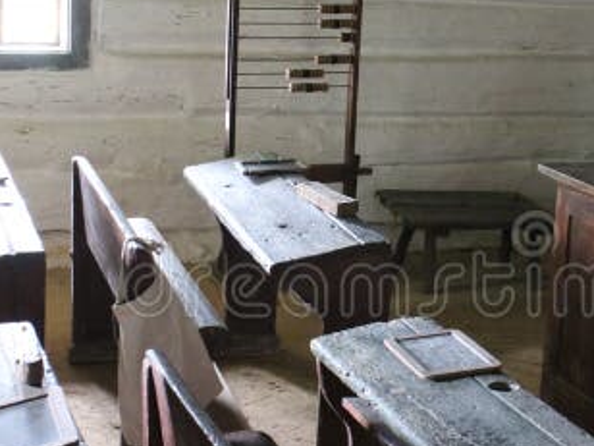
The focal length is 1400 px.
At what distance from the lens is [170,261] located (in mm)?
5847

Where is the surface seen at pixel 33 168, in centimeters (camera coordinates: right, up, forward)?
(-132, 27, 723)

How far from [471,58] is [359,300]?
3351mm

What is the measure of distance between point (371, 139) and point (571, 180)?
2.61 metres

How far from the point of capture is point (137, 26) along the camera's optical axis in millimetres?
7197

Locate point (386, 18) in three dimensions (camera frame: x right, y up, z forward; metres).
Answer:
(0.49, 1.11, 7.65)

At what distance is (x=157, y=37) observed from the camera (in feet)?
23.7

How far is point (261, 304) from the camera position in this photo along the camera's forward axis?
6270 millimetres

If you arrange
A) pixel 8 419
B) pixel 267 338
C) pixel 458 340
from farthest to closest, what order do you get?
pixel 267 338 > pixel 458 340 > pixel 8 419

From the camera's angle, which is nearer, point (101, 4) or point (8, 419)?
point (8, 419)

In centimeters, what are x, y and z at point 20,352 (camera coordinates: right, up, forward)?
(-76, -36, 394)

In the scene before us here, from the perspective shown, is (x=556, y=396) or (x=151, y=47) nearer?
(x=556, y=396)

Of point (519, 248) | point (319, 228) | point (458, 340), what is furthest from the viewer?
point (519, 248)

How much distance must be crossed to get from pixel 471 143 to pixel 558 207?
8.43ft

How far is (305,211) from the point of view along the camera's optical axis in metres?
5.39

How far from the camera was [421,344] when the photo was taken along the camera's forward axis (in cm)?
424

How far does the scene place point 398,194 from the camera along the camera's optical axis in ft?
25.5

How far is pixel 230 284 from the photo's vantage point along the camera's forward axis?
639 cm

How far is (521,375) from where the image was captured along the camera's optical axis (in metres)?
6.06

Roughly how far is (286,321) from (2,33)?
205 centimetres

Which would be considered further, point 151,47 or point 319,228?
point 151,47

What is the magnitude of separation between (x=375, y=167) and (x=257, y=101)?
0.77m

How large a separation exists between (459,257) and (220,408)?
3.55 metres
